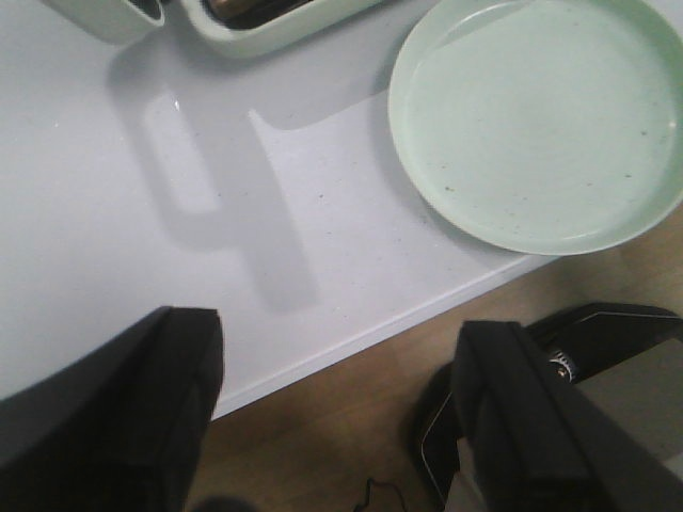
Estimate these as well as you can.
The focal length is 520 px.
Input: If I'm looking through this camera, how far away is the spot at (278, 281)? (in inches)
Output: 13.4 in.
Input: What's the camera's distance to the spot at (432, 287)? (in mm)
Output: 329 mm.
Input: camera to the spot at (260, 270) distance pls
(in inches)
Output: 13.5 in.
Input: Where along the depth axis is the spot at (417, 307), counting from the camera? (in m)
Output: 0.329 m.
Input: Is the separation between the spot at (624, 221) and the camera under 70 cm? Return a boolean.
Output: True
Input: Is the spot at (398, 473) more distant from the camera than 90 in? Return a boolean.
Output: False
